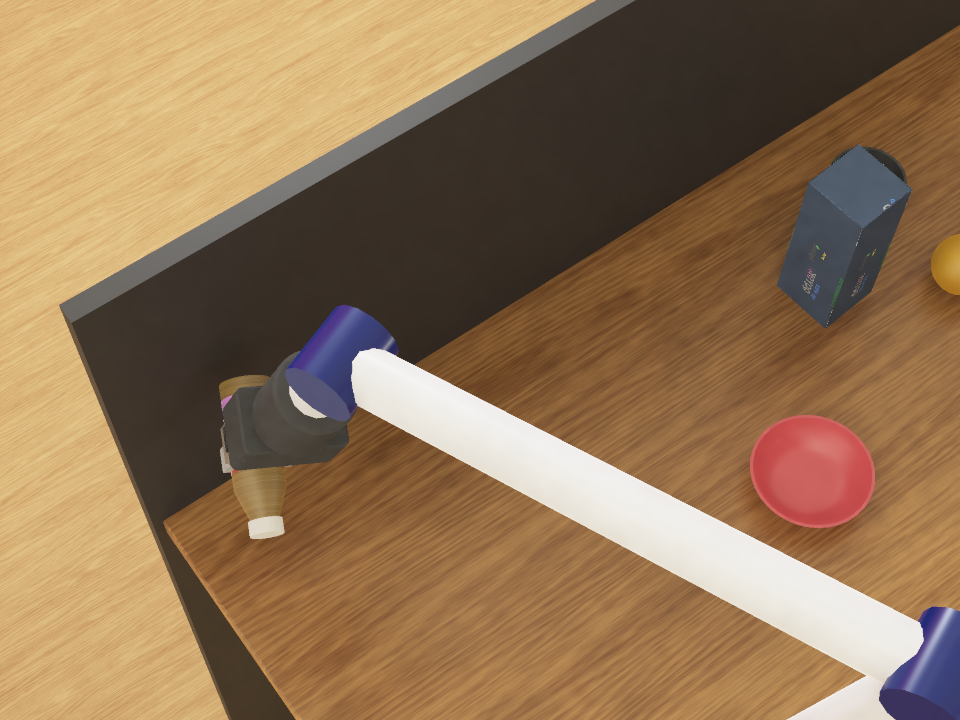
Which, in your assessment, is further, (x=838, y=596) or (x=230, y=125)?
(x=230, y=125)

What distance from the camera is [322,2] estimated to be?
3.036 metres

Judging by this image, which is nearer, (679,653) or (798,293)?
(679,653)

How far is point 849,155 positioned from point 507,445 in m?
0.651

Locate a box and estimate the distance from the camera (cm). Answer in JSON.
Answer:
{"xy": [842, 235], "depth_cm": 161.9}

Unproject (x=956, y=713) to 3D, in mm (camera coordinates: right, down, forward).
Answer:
(282, 209, 990)

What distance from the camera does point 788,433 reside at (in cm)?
167.1

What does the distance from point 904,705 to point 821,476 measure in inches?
25.94

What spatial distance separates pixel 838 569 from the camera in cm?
161.8

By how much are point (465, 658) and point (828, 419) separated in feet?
1.419

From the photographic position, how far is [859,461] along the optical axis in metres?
1.653

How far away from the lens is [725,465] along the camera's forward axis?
1672mm

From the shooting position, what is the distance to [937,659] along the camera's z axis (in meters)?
1.004

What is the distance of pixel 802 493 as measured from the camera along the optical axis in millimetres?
1653

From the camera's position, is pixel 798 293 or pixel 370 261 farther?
pixel 798 293

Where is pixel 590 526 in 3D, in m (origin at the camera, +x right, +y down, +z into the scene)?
(0.074, 0.111, 1.115)

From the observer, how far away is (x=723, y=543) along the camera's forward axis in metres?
1.072

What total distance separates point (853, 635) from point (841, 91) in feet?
3.253
